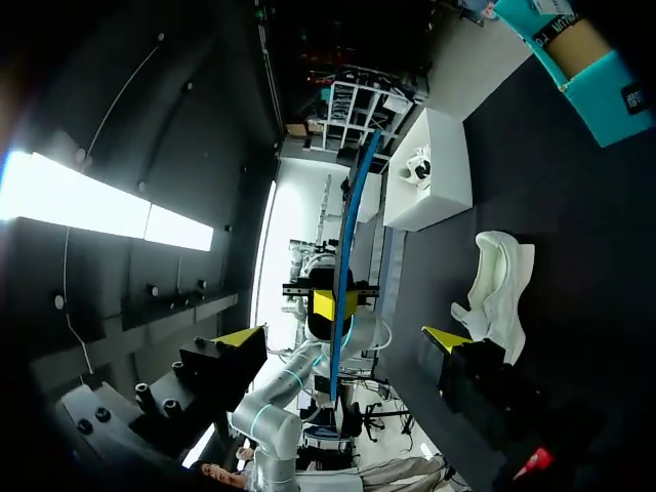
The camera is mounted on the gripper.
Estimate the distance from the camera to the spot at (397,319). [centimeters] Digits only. 91
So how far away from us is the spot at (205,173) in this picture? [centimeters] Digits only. 306
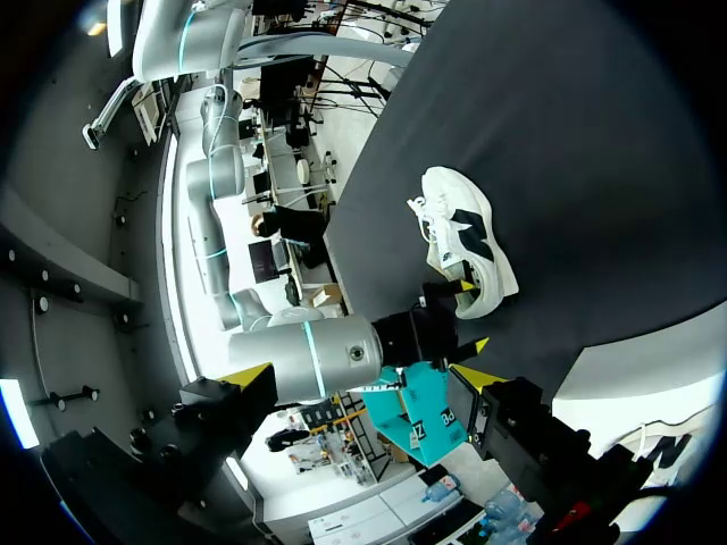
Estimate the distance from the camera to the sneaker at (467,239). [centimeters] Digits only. 35
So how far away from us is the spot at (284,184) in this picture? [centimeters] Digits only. 378
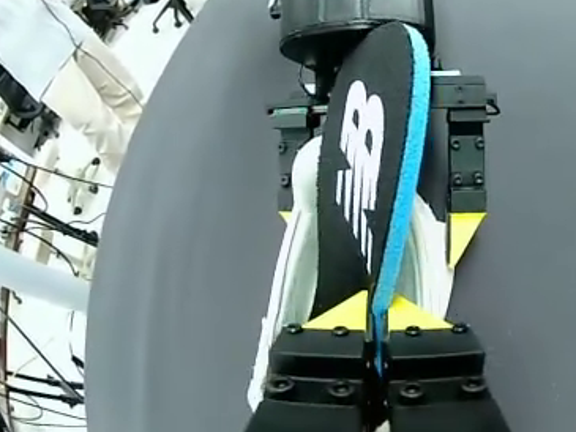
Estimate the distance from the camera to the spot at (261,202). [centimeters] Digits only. 29
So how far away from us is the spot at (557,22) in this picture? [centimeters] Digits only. 20
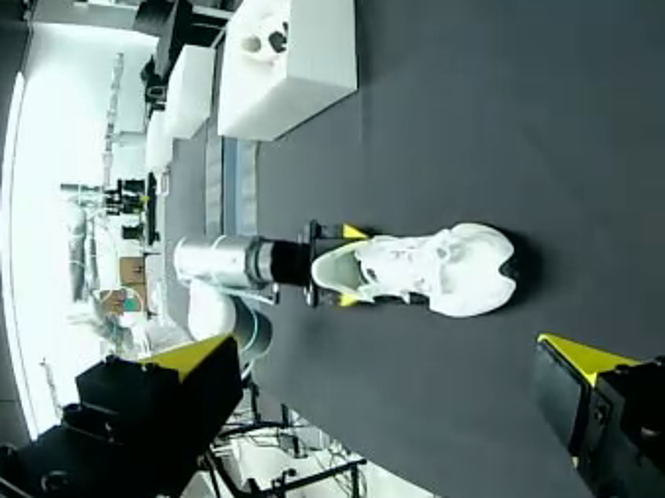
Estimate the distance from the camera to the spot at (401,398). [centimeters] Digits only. 62
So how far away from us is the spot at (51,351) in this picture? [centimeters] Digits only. 376
